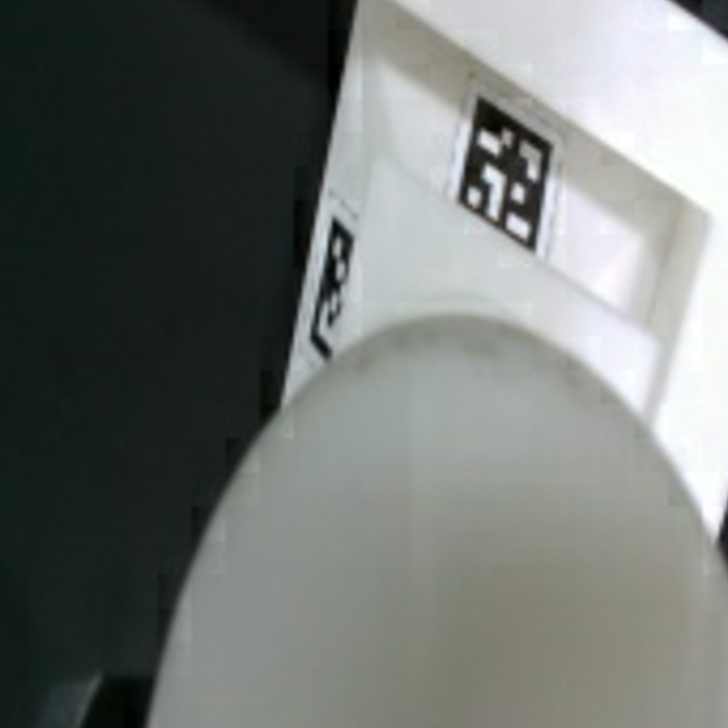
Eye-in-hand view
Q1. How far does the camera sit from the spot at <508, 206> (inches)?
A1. 6.3 inches

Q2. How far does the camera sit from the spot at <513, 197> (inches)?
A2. 6.3 inches

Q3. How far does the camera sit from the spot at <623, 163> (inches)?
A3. 6.3 inches

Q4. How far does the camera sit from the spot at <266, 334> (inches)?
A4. 7.6 inches

